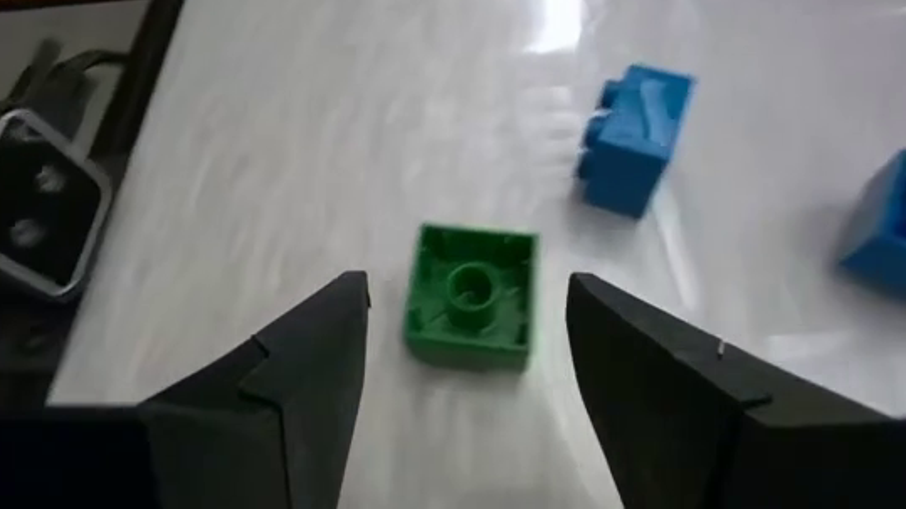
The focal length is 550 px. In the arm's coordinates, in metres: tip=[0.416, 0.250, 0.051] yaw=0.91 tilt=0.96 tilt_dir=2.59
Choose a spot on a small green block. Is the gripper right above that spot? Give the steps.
Small green block: at (468, 294)
Spot straight below the gripper: (480, 353)
Gap right in the picture: about -0.002 m
Gap up in the picture: about 0.015 m
Picture right, in the arm's axes = (cos(yaw), sin(yaw)) = (cos(0.91), sin(0.91)) = (0.614, 0.790)
Picture up, in the arm's axes = (-sin(yaw), cos(yaw)) = (-0.790, 0.614)
Move = gap right * picture right + gap up * picture up = -0.002 * (0.614, 0.790) + 0.015 * (-0.790, 0.614) = (-0.013, 0.008) m
Target = tip + move = (0.416, 0.250) + (-0.013, 0.008) = (0.403, 0.258) m
Distance to move = sqrt((-0.013)^2 + 0.008^2) = 0.015 m
Lined up (within 0.02 m)? 0.015 < 0.02, so yes
